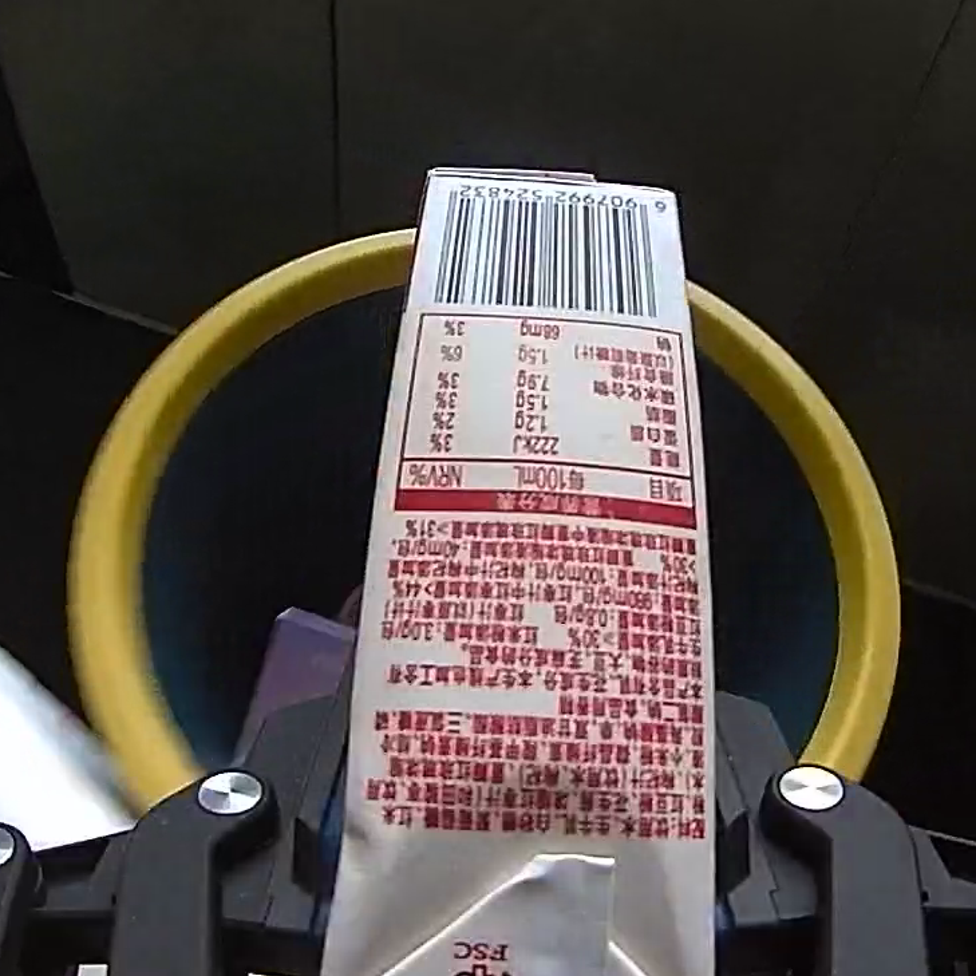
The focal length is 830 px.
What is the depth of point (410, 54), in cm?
55.5
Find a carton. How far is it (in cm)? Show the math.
Position in the image: (533, 603)
Edges: (363, 611), (711, 611)
Apparent size = 711 - 363 = 348 px
Actual size ≈ 3.6 cm
Distance from the camera = focal length · actual size / apparent size = 830 · 3.6 / 348 = 8.6 cm
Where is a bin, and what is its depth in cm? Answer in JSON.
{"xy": [861, 575], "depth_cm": 22.4}
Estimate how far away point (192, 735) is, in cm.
20.4
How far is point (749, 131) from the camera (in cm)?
52.1
